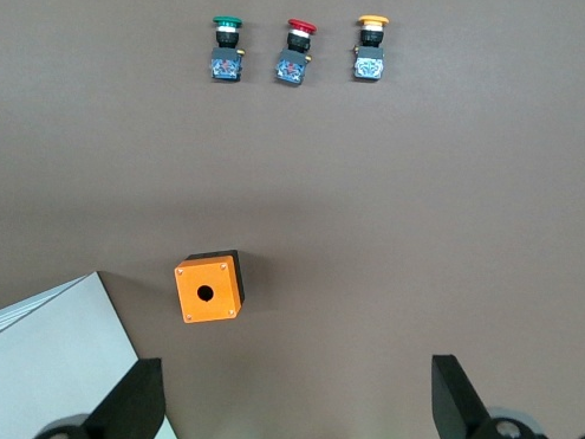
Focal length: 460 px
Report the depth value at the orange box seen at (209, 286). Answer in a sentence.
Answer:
As far as I can tell, the orange box seen at (209, 286) is 61.9 cm from the camera.
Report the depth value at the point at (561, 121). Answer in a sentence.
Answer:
As far as I can tell, the point at (561, 121) is 58.6 cm from the camera.
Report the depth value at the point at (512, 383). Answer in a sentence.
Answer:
As far as I can tell, the point at (512, 383) is 67.1 cm from the camera.
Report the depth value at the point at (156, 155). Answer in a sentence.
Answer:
As far as I can tell, the point at (156, 155) is 65.2 cm from the camera.
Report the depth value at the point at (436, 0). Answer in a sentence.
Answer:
As far as I can tell, the point at (436, 0) is 57.2 cm from the camera.
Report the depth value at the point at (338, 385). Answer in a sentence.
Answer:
As far as I can tell, the point at (338, 385) is 69.9 cm from the camera.
